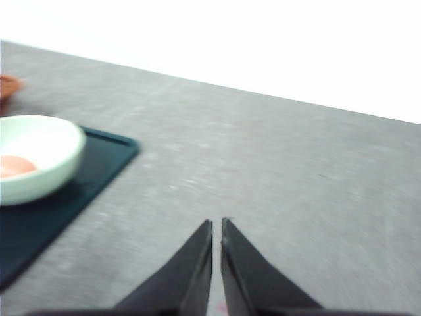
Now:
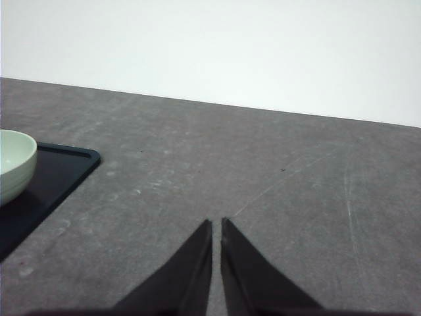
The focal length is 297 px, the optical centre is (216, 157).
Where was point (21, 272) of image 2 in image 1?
[60, 265]
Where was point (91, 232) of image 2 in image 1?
[126, 228]
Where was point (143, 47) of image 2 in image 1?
[186, 29]
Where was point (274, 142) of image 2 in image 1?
[314, 142]
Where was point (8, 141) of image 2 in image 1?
[53, 129]
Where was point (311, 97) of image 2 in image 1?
[359, 93]
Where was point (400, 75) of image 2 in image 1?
out of view
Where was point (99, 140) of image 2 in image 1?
[138, 127]
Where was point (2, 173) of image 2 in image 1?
[47, 167]
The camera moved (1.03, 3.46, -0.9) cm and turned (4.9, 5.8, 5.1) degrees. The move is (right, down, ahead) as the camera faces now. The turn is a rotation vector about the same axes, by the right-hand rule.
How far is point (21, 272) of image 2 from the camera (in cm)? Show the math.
In image 1: (60, 265)
Lens distortion: small
With the camera's turn undone = (60, 265) rotated by (-4.9, -5.8, -5.1) degrees = (25, 319)
Disparity in y = 319 - 272 = 47 px
Pixels from centre = 319 - 157 = 162 px
Depth = (focal length · move down - pixels from centre · move ahead) / disparity = (297 · 3.46 - 162 · (-0.9)) / 47 = (1027.62 - (-145.8)) / 47 = 1173.42 / 47 = 25.0 cm
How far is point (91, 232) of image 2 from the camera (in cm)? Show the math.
In image 1: (126, 228)
Lens distortion: small
With the camera's turn undone = (126, 228) rotated by (-4.9, -5.8, -5.1) degrees = (98, 268)
Disparity in y = 268 - 232 = 36 px
Pixels from centre = 268 - 157 = 111 px
Depth = (focal length · move down - pixels from centre · move ahead) / disparity = (297 · 3.46 - 111 · (-0.9)) / 36 = (1027.62 - (-99.9)) / 36 = 1127.52 / 36 = 31.3 cm
